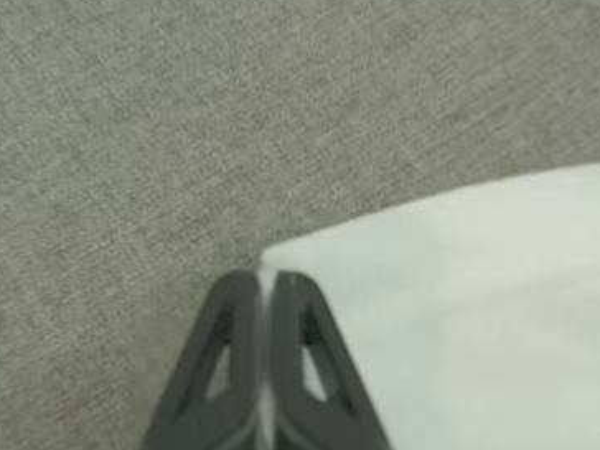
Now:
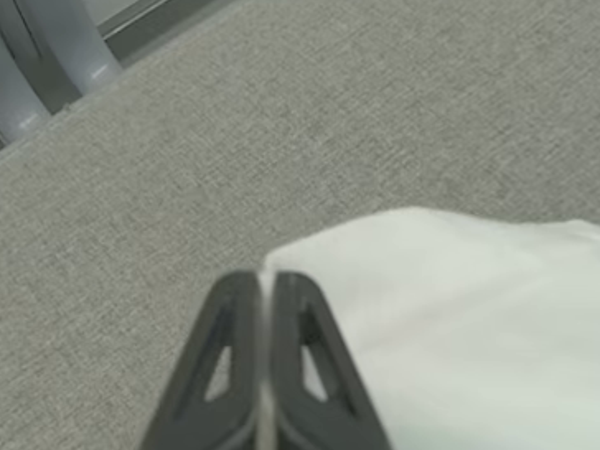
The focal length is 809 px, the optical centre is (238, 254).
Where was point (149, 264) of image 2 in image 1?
[86, 83]
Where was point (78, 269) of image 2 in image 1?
out of view
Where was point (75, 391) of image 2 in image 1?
out of view
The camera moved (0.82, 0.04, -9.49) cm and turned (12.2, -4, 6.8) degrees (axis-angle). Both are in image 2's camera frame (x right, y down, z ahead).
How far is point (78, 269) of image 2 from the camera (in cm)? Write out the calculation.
In image 1: out of view, so can't triangulate
Estimated depth ≈ 25.1 cm
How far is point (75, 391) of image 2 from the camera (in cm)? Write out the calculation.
In image 1: out of view, so can't triangulate
Estimated depth ≈ 23.1 cm
